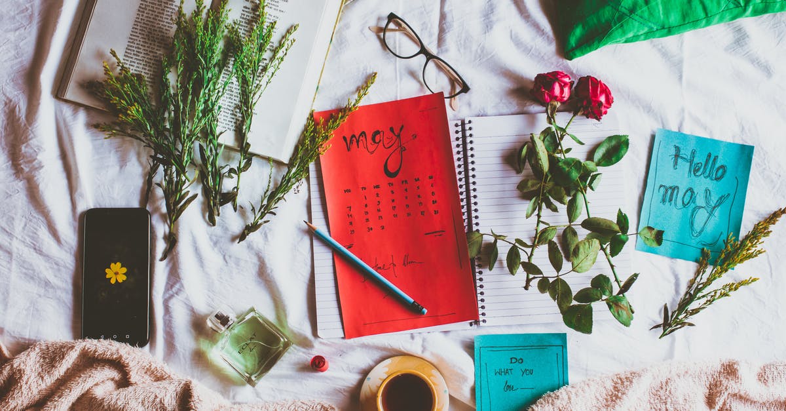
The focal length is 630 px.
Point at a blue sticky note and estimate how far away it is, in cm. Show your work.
Location: (694, 194)
Endpoints: (676, 257), (710, 139)
Size in the image = √((710 − 676)² + (257 − 139)²) = 123 px
Physical size ≈ 13.0 cm
Distance from the camera = focal length × physical size / size in the image = 630 × 13.0 / 123 = 66.6 cm
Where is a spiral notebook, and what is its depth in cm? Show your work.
Location: (496, 214)
Endpoints: (317, 297), (621, 162)
Size in the image = √((621 − 317)² + (297 − 162)²) = 333 px
Physical size ≈ 35.0 cm
Distance from the camera = focal length × physical size / size in the image = 630 × 35.0 / 333 = 66.2 cm
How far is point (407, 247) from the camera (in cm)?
66.3
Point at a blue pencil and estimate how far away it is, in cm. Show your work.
Location: (365, 267)
Endpoints: (303, 221), (424, 313)
Size in the image = √((424 − 303)² + (313 − 221)²) = 152 px
Physical size ≈ 15.7 cm
Distance from the camera = focal length × physical size / size in the image = 630 × 15.7 / 152 = 65.1 cm
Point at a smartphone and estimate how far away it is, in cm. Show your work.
Location: (116, 276)
Endpoints: (116, 210), (116, 340)
Size in the image = 340 − 210 = 130 px
Physical size ≈ 13.5 cm
Distance from the camera = focal length × physical size / size in the image = 630 × 13.5 / 130 = 65.4 cm
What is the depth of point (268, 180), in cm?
64.7
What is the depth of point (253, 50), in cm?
62.6
